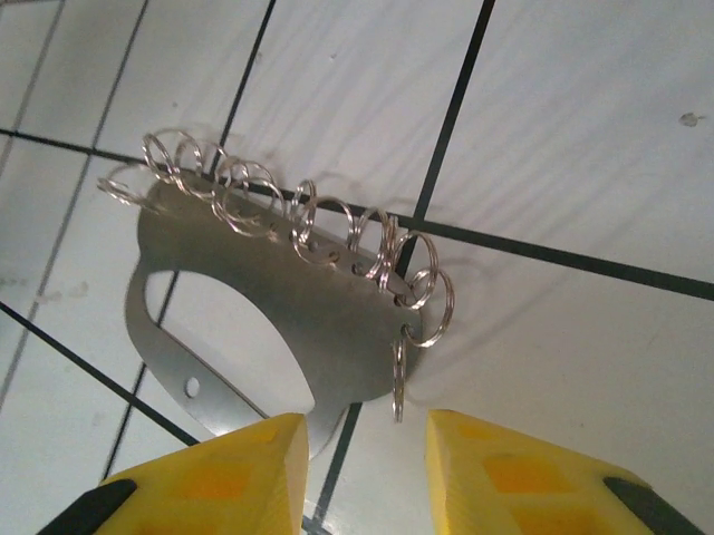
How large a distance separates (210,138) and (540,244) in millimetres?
147

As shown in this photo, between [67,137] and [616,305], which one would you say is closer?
[616,305]

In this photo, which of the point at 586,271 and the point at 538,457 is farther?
the point at 586,271

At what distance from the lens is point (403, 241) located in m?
0.14

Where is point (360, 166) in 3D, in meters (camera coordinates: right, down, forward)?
(0.001, -0.037, 0.154)

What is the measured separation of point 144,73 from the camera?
0.23 meters

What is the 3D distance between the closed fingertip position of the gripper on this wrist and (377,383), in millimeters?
41

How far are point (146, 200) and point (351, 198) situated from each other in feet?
0.37

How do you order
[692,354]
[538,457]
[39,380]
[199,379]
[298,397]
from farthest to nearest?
1. [39,380]
2. [199,379]
3. [298,397]
4. [692,354]
5. [538,457]

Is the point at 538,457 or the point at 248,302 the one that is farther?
the point at 248,302

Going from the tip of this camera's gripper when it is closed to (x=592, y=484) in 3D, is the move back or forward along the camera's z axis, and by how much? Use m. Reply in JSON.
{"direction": "back", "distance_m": 0.032}

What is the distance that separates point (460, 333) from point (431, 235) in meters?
0.03

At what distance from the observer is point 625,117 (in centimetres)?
11.7

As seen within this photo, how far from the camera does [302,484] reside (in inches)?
3.53

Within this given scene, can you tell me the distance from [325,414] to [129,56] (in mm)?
224

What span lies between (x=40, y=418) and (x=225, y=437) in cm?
19.4

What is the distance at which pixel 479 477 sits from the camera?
2.53 inches

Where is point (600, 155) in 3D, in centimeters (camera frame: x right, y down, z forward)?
(6.6, -3.1, 11.8)

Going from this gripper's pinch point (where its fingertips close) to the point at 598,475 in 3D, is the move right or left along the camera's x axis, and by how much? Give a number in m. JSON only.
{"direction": "right", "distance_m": 0.033}

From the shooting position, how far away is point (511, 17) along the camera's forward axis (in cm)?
13.8

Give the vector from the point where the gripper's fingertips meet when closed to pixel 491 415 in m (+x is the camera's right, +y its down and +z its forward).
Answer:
(0.034, 0.004, 0.024)

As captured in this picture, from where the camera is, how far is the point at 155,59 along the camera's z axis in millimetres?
228

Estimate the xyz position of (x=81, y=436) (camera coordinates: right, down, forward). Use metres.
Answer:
(-0.124, 0.074, 0.196)

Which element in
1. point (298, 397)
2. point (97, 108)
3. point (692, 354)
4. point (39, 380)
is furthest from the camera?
point (97, 108)

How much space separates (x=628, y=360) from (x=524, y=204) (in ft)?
0.16

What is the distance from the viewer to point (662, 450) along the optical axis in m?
0.10

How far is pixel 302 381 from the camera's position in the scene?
0.482 feet
